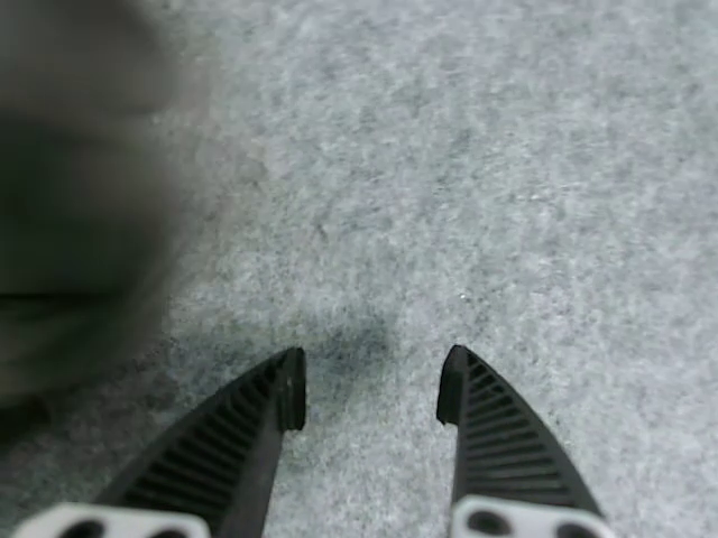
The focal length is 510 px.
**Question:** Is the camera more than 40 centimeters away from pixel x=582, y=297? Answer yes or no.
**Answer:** No

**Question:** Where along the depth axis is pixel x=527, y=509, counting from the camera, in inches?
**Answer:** Pixel x=527, y=509 sits about 2.9 inches away.

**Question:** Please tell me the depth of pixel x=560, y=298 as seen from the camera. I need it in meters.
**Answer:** Looks like 0.149 meters.

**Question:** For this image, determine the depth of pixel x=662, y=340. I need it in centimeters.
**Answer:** 14.8 centimeters or so.

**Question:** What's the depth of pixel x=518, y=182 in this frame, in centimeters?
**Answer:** Looks like 15.3 centimeters.

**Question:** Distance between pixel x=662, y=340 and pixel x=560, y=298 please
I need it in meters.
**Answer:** About 0.031 meters.

